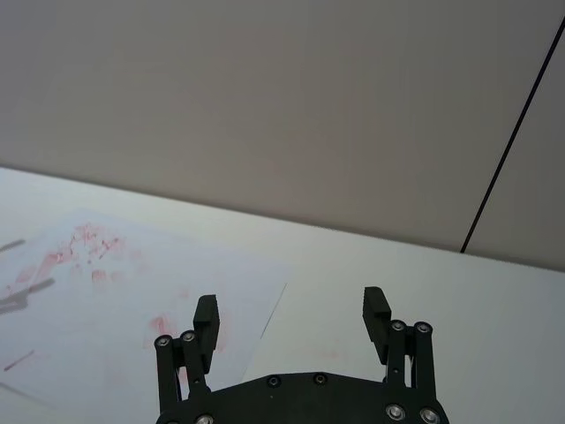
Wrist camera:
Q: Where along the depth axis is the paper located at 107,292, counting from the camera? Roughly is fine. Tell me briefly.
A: In this image, the depth of the paper located at 107,292 is roughly 34 cm.
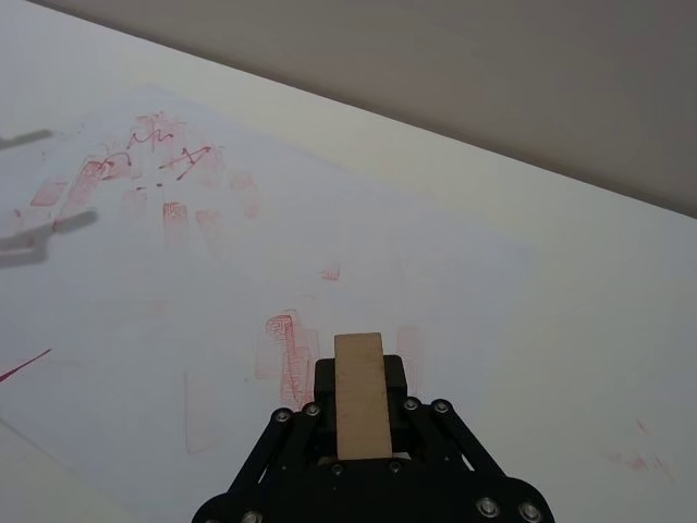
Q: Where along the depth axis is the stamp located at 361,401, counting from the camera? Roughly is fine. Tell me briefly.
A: In this image, the depth of the stamp located at 361,401 is roughly 14 cm.
